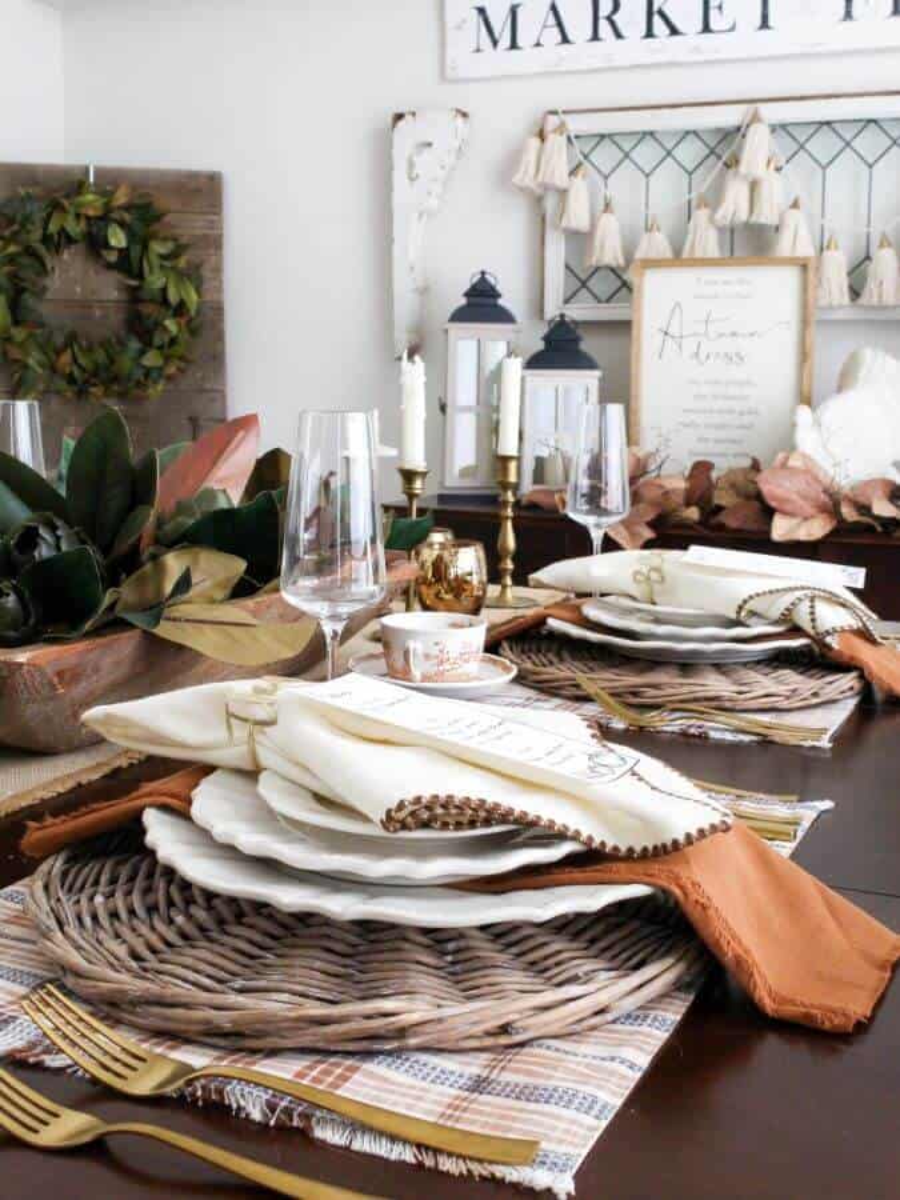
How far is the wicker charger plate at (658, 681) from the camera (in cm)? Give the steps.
Edges: (498, 649), (862, 691)
Real size: about 33.7 cm
Size in the image = sqrt((862 - 498)^2 + (691 - 649)^2) = 366 px
Focal length: about 1380 px
Depth = focal length * real size / size in the image = 1380 * 33.7 / 366 = 127.1 cm
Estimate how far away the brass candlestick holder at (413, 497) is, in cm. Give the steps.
Edges: (413, 468), (413, 610)
Real size: about 16.7 cm
Size in the image = 610 - 468 = 142 px
Depth = focal length * real size / size in the image = 1380 * 16.7 / 142 = 162.3 cm
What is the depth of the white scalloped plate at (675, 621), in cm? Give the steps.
Edges: (583, 602), (787, 638)
Real size: about 19.5 cm
Size in the image = sqrt((787 - 583)^2 + (638 - 602)^2) = 207 px
Depth = focal length * real size / size in the image = 1380 * 19.5 / 207 = 130.0 cm
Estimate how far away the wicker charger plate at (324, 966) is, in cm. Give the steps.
Edges: (29, 898), (699, 971)
Real size: about 29.5 cm
Size in the image = sqrt((699 - 29)^2 + (971 - 898)^2) = 674 px
Depth = focal length * real size / size in the image = 1380 * 29.5 / 674 = 60.4 cm
